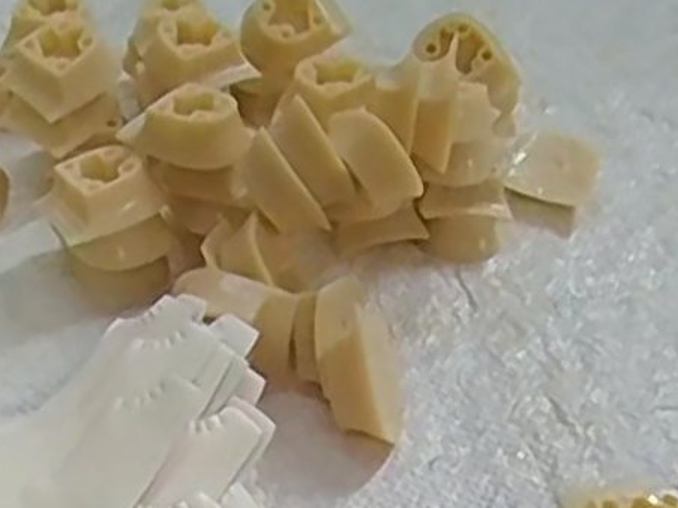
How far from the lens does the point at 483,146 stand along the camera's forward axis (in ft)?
1.493

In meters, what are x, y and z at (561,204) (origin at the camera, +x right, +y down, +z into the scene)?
(0.099, -0.022, 0.476)

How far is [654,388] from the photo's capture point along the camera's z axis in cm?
40.7

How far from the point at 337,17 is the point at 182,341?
21.8cm

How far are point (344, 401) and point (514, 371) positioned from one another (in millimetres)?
79

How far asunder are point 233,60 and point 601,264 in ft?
0.594

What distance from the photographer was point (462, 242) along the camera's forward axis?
449 millimetres

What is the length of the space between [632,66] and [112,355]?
36.0 centimetres

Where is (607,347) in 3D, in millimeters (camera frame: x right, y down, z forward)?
(105, 37, 421)

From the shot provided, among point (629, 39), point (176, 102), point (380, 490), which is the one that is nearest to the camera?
point (380, 490)

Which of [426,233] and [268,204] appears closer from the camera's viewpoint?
[268,204]

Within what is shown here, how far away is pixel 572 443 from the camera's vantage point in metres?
0.381

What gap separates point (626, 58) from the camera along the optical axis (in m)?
0.584

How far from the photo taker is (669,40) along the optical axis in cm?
61.5

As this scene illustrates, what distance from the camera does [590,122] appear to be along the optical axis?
554 mm

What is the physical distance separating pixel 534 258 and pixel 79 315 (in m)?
0.193

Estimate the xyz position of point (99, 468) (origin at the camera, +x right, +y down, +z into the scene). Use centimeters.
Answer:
(-7.0, 6.2, 30.4)

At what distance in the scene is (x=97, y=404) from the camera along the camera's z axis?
1.052 ft

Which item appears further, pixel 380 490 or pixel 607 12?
pixel 607 12

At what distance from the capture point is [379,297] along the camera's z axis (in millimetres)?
428

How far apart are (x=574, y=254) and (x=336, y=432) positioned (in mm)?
153

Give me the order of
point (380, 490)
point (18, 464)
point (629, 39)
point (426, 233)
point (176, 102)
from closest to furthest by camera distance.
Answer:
point (18, 464) → point (380, 490) → point (176, 102) → point (426, 233) → point (629, 39)

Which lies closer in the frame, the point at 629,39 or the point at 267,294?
the point at 267,294
